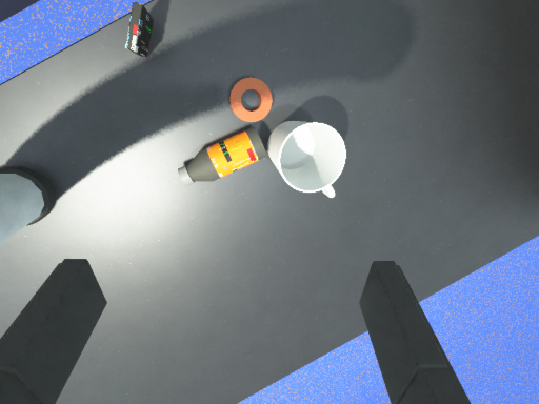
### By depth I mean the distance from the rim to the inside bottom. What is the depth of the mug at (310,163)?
108 millimetres

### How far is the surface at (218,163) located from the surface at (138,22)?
195 millimetres

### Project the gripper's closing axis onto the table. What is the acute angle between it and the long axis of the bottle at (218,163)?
24 deg

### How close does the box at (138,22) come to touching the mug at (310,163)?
207 millimetres

